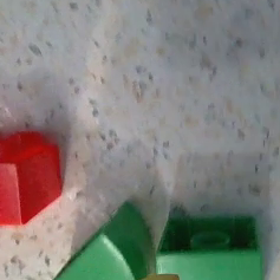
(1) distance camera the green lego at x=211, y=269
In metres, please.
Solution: 0.136
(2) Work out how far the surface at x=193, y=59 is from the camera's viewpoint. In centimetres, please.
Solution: 15.9
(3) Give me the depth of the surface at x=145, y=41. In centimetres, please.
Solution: 16.1
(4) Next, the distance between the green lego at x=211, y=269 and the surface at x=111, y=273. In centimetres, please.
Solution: 3.0
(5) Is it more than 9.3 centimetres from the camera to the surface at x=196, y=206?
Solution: Yes
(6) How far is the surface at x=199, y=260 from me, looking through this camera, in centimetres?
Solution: 13.6
